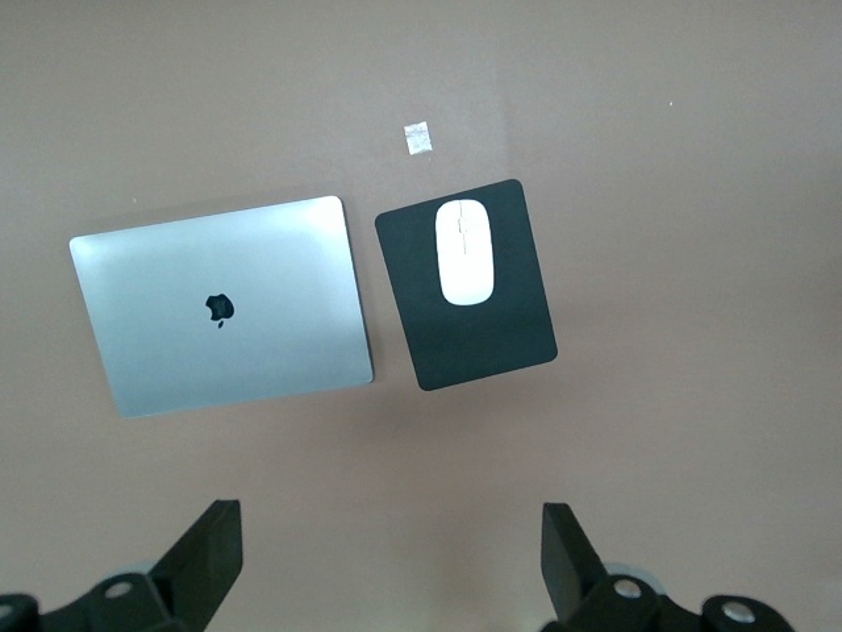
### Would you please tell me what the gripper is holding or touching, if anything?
The gripper's jaws are open and do not appear to be holding or touching anything.

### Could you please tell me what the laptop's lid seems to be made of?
Silvery metal, likely aluminium

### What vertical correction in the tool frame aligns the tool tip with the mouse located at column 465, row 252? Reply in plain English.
Looks like 10.3 centimeters up.

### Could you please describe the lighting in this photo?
Somewhat dim and uneven

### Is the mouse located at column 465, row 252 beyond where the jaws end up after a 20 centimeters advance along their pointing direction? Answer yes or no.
Yes.

